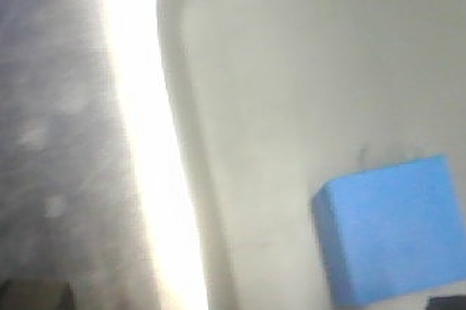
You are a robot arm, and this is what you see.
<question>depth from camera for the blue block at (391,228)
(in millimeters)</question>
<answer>189 millimeters</answer>
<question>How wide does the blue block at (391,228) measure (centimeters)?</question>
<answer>4.1 centimeters</answer>
